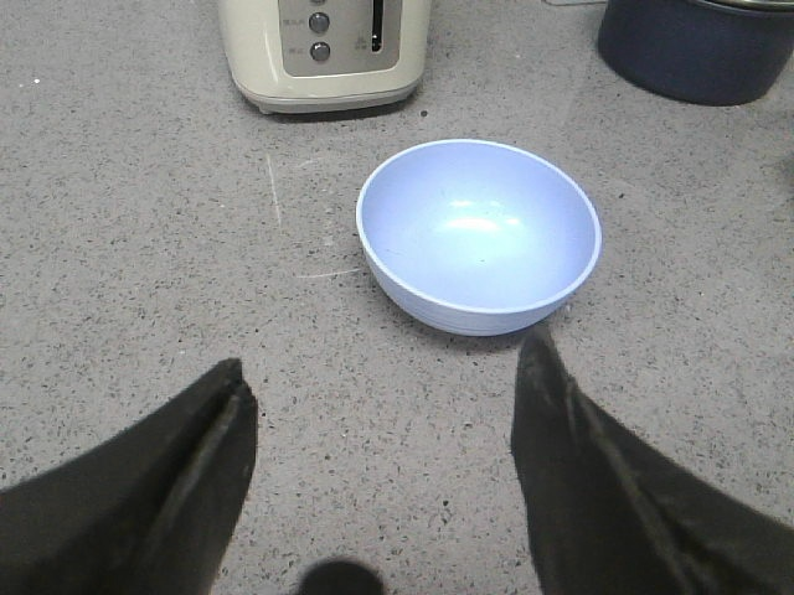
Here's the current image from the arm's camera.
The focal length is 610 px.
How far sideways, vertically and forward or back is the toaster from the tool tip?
5.9 cm to the left, then 6.3 cm up, then 35.1 cm forward.

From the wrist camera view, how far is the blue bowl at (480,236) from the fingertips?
28.3 cm.

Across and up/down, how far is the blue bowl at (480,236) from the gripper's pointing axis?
5.7 cm to the right, then 4.3 cm down.

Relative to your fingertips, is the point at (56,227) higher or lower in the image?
Higher.

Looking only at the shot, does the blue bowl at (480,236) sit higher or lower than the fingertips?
Higher.

